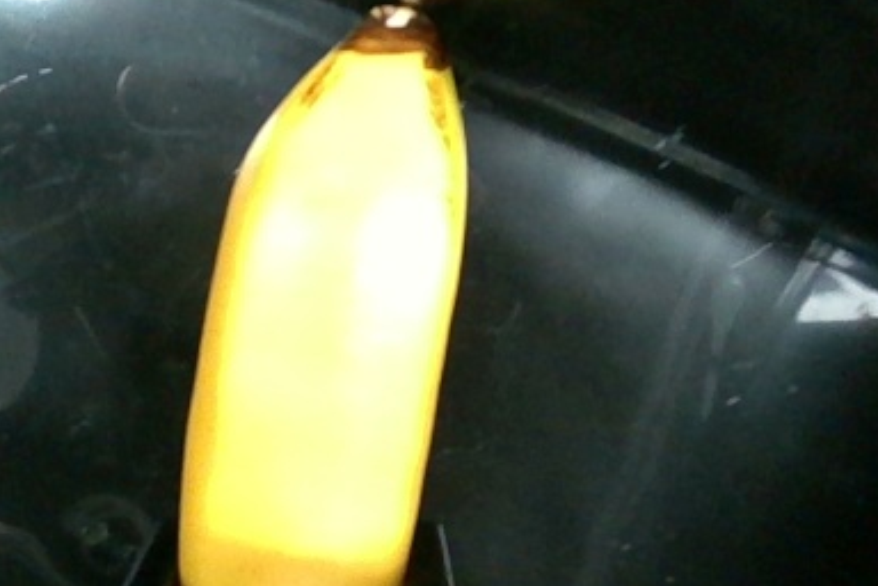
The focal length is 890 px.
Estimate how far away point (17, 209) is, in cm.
15.8
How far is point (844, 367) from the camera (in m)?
0.167
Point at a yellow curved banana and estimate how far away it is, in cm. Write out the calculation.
Location: (332, 296)
Edges: (195, 393), (431, 424)
Size in pixels = √((431 − 195)² + (424 − 393)²) = 238 px
True size ≈ 3.4 cm
Distance = focal length × true size / size in pixels = 890 × 3.4 / 238 = 12.7 cm
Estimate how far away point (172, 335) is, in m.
0.163
